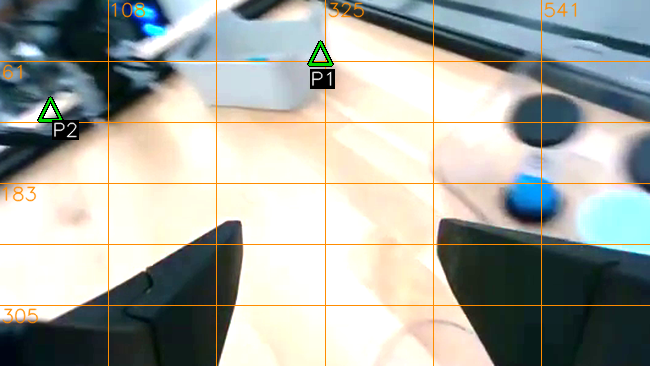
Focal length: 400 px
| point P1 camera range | 52 centimeters |
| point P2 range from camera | 70 centimeters |
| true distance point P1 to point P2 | 53 centimeters |
